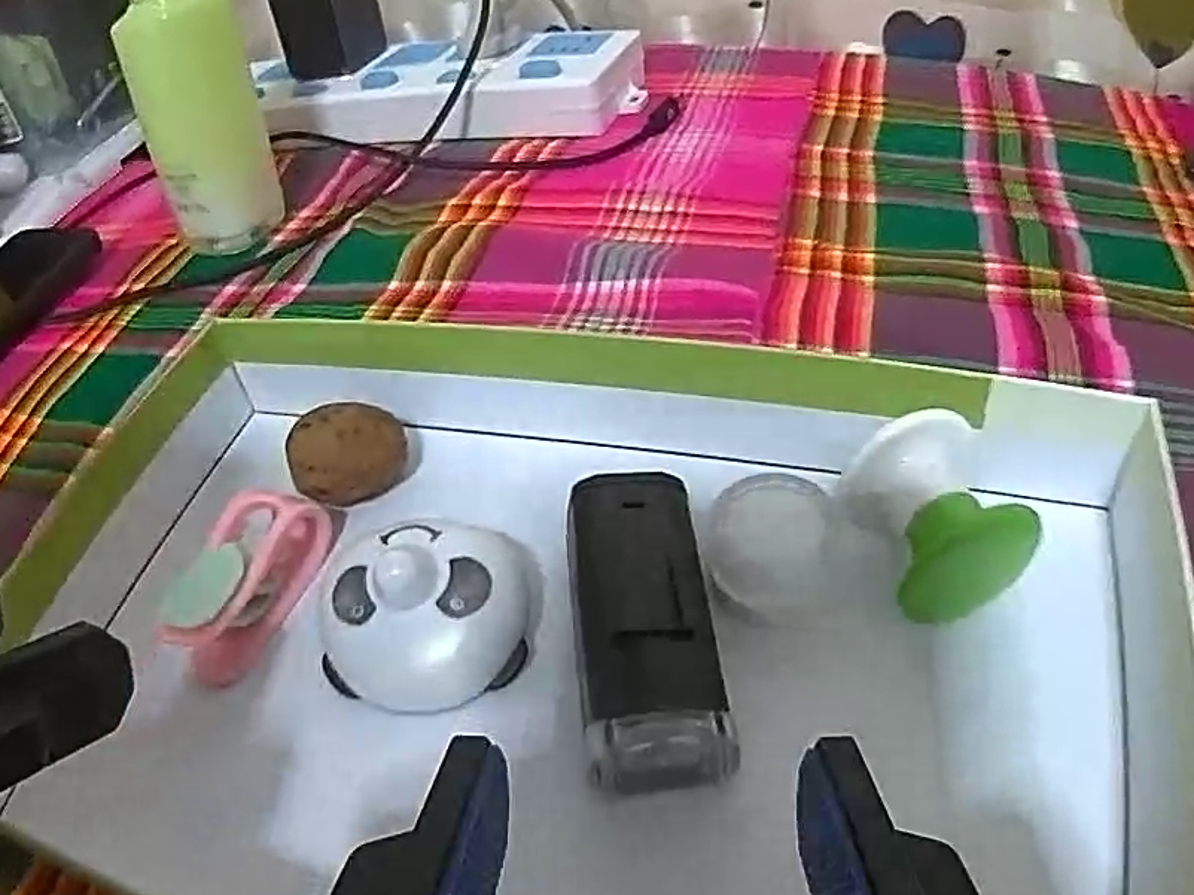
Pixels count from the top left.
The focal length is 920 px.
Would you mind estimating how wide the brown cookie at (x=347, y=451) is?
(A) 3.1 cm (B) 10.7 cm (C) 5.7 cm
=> A
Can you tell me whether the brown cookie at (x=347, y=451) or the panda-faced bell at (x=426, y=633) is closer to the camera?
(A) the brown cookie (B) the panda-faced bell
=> B
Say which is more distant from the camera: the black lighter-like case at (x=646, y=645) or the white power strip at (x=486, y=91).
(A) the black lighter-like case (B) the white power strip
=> B
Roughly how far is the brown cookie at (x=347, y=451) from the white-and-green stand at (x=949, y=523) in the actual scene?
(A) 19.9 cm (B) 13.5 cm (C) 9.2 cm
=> B
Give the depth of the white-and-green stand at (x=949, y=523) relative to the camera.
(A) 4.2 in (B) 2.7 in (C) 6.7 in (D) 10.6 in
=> C
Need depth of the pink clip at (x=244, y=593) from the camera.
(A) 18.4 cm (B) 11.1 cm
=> A
